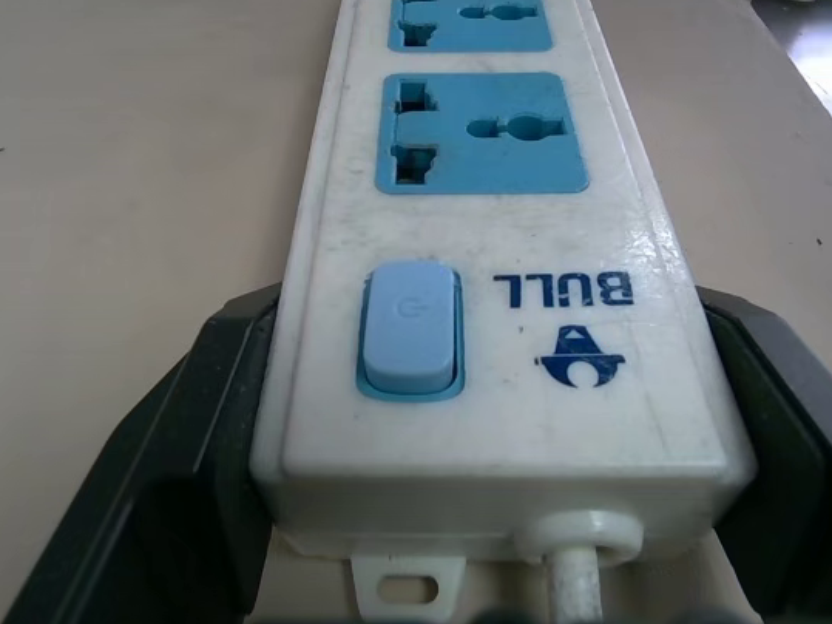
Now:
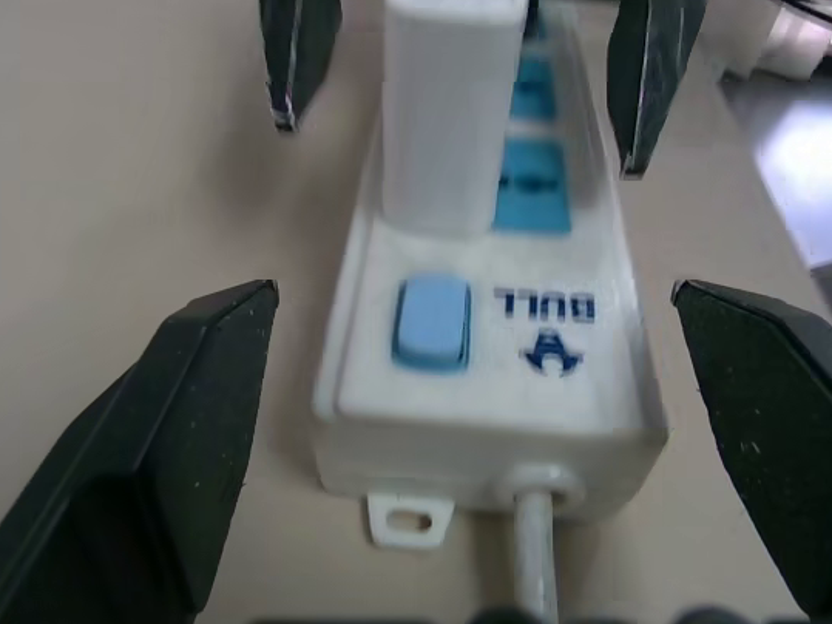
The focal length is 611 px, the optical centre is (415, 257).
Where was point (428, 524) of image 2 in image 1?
[433, 590]
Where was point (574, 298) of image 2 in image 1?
[602, 274]
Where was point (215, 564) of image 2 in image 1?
on the gripper
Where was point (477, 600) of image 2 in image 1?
out of view
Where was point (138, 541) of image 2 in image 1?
on the gripper
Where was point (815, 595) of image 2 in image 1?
on the gripper
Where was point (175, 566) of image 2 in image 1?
on the gripper
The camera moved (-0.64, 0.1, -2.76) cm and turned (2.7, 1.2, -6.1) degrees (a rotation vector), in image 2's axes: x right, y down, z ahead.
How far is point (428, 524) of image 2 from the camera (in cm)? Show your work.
Match in image 1: (433, 590)
Lens distortion: small
With the camera's turn undone = (433, 590) rotated by (-2.7, -1.2, 6.1) degrees = (383, 628)
Disparity in y = 628 - 524 = 104 px
Pixels from centre = 628 - 257 = 371 px
Depth = (focal length · move down - pixels from centre · move ahead) / disparity = (611 · 0.1 - 371 · (-2.76)) / 104 = (61.1 - (-1023.96)) / 104 = 1085.06 / 104 = 10.4 cm
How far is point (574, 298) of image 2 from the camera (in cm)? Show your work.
Match in image 1: (602, 274)
Lens distortion: small
With the camera's turn undone = (602, 274) rotated by (-2.7, -1.2, 6.1) degrees = (584, 322)
Disparity in y = 322 - 298 = 24 px
Pixels from centre = 322 - 257 = 65 px
Depth = (focal length · move down - pixels from centre · move ahead) / disparity = (611 · 0.1 - 65 · (-2.76)) / 24 = (61.1 - (-179.4)) / 24 = 240.5 / 24 = 10.0 cm
